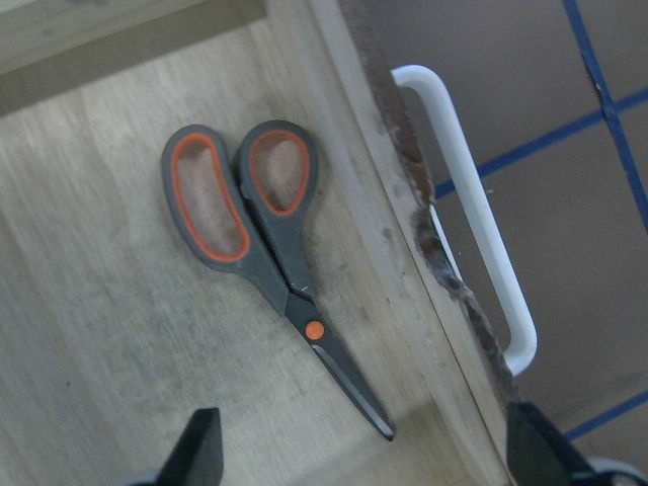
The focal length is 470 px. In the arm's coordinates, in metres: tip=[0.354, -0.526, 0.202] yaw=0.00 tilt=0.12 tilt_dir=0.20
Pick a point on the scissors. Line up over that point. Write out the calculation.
Scissors: at (266, 255)
Where the gripper would land: (330, 338)
Error right in the image ≈ -0.032 m
Error up in the image ≈ 0.047 m
Image right, in the arm's axes = (cos(yaw), sin(yaw)) = (cos(0.00), sin(0.00)) = (1.000, 0.000)
Image up, in the arm's axes = (-sin(yaw), cos(yaw)) = (0.000, 1.000)
Move = error right * image right + error up * image up = -0.032 * (1.000, 0.000) + 0.047 * (0.000, 1.000) = (-0.032, 0.047) m
Goal = tip + move = (0.354, -0.526) + (-0.032, 0.047) = (0.322, -0.479) m
Distance to move = sqrt((-0.032)^2 + 0.047^2) = 0.057 m
Lined up already (within 0.02 m)? 0.057 >= 0.02, so no
